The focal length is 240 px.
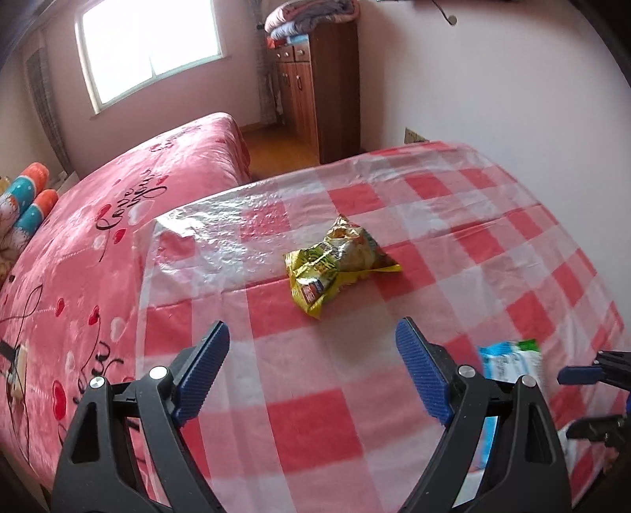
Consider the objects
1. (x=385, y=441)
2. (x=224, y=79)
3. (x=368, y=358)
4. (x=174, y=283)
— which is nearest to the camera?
(x=385, y=441)

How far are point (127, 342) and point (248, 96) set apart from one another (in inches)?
92.88

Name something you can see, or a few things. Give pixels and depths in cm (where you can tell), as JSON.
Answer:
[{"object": "counter", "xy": [394, 414], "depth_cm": 13.6}, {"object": "crumpled yellow foil snack wrapper", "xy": [335, 264], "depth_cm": 18.8}, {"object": "pink printed bed", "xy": [98, 236]}]

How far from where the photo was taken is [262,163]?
1.623m

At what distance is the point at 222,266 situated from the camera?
234 mm

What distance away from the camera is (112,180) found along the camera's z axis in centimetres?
78.4

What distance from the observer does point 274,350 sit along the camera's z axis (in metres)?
0.176

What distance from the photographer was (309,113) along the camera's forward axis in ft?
4.512

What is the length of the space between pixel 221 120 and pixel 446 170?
3.796 ft

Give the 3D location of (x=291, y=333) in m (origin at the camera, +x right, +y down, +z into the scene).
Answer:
(-0.016, 0.060, 0.185)

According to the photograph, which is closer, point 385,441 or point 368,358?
point 385,441

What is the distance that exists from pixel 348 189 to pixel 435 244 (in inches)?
5.09

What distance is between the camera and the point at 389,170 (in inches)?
12.71

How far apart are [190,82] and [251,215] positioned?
230.2cm

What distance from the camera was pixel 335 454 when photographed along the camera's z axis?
122 mm

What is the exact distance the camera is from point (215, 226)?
0.274 metres

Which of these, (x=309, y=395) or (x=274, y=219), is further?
(x=274, y=219)

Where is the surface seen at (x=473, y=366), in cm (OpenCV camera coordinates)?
(12.9, 8.6, 14.7)
